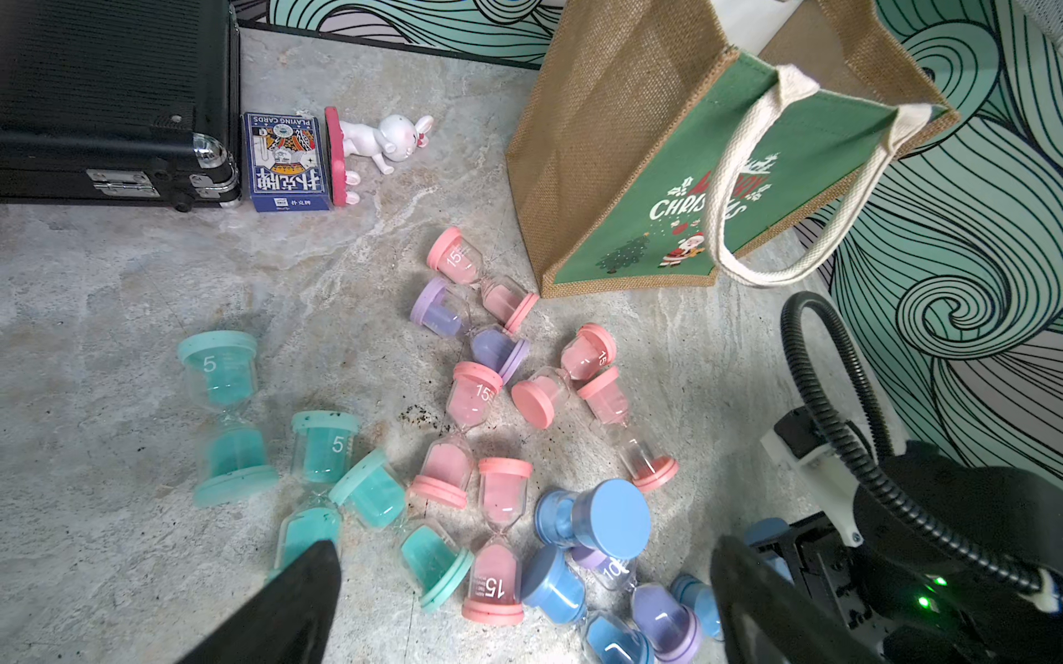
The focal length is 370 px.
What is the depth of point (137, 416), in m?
0.249
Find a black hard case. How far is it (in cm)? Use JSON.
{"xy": [119, 74], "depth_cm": 26.6}
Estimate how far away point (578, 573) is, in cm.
30.8
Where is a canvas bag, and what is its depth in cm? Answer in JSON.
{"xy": [648, 91], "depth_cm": 24.2}
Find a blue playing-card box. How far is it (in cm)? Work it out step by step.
Position in the image: (289, 185)
Endpoints: (284, 115), (289, 211)
Apparent size = √((289 - 284)² + (211 - 115)²) = 96 px
True size ≈ 9.1 cm
Distance = focal length · true size / apparent size = 370 · 9.1 / 96 = 35.1 cm
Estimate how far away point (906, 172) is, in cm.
53.2
